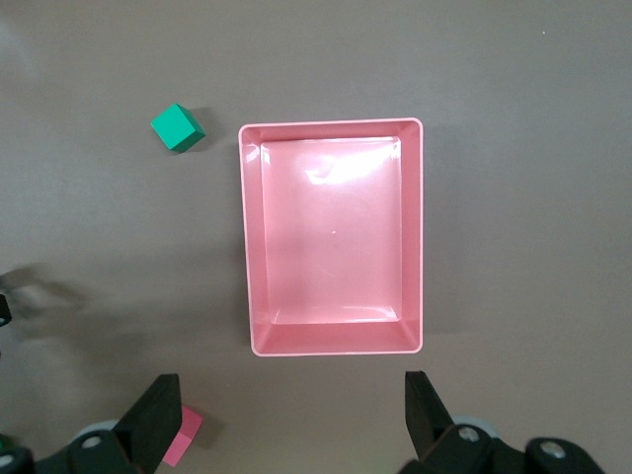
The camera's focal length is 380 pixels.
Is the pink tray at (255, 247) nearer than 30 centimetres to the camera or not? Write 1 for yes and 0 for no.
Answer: 0
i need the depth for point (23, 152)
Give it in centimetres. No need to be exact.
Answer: 62 centimetres
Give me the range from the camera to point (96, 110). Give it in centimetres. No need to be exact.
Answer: 60 centimetres
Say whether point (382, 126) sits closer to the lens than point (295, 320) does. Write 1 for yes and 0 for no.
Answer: 1
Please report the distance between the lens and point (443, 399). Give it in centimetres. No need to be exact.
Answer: 64 centimetres
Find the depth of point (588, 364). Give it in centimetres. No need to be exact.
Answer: 62 centimetres
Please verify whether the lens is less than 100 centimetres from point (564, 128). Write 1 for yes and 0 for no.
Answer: 1
